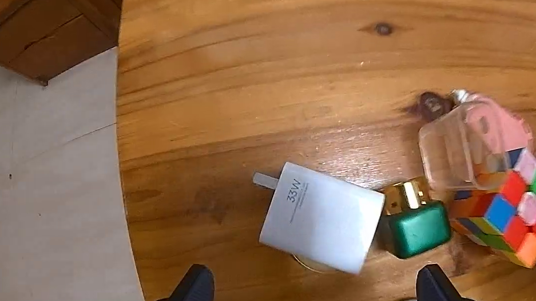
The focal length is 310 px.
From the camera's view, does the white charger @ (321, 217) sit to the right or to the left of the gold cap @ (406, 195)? Left.
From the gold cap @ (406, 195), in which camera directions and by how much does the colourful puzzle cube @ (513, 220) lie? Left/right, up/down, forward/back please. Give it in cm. 6.3 centimeters right, 1.4 centimeters down, 2.0 centimeters back.
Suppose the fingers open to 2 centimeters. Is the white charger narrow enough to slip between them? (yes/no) No.
